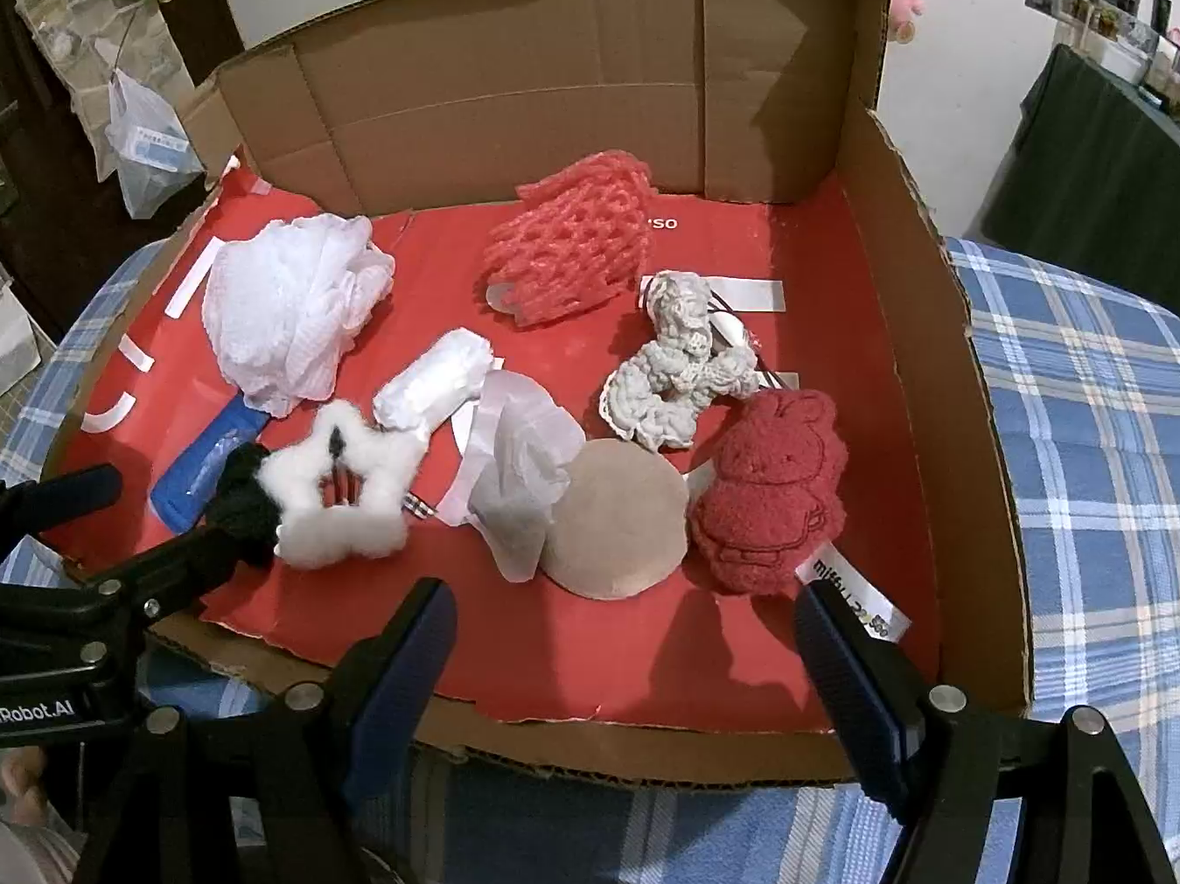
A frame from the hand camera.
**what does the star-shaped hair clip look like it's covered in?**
White fluffy, wool-like fiber

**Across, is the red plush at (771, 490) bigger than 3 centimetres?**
Yes

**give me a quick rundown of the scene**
A cut-down cardboard box with a red bottom sits on a blue plaid cloth and holds a mix of soft items, including a white mesh puff, red foam netting, a grey crocheted piece, a fluffy star clip and a red plush. There's also a flat tan disc and some crumpled translucent sheet near the middle. Black gripper parts reach in from the bottom and left.

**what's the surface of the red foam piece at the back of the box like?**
It's an open net with lots of small holes between the foam strands.

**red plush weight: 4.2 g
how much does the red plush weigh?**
4.2 g

